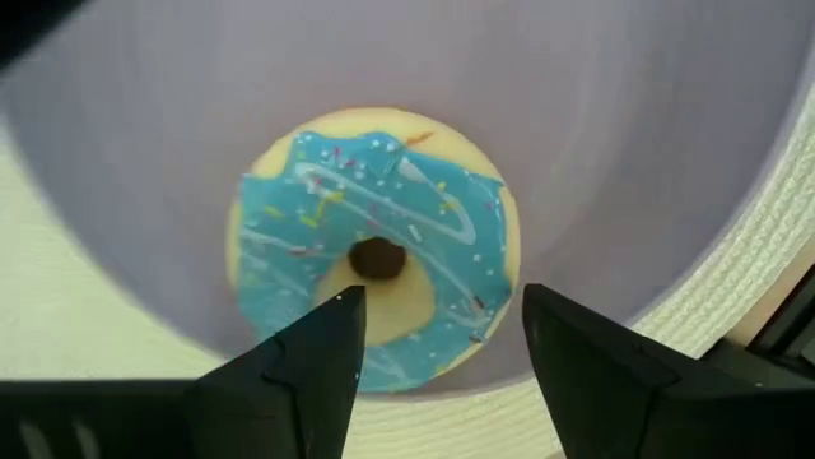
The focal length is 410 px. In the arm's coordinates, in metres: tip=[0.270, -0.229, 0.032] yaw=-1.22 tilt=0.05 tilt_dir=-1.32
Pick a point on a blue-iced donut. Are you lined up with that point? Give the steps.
Blue-iced donut: pixel (376, 249)
Spot straight below the gripper: (447, 299)
Gap right in the image ≈ -0.019 m
Gap up in the image ≈ 0.012 m
Image right, in the arm's axes = (cos(yaw), sin(yaw)) = (cos(-1.22), sin(-1.22)) = (0.344, -0.939)
Image up, in the arm's axes = (-sin(yaw), cos(yaw)) = (0.939, 0.344)
Move = gap right × image right + gap up × image up = -0.019 × (0.344, -0.939) + 0.012 × (0.939, 0.344) = (0.005, 0.022) m
Target = tip + move = (0.270, -0.229) + (0.005, 0.022) = (0.275, -0.207) m
Distance to move = √(0.005² + 0.022²) = 0.023 m
Lined up (within 0.02 m)? 0.023 ≥ 0.02, so no
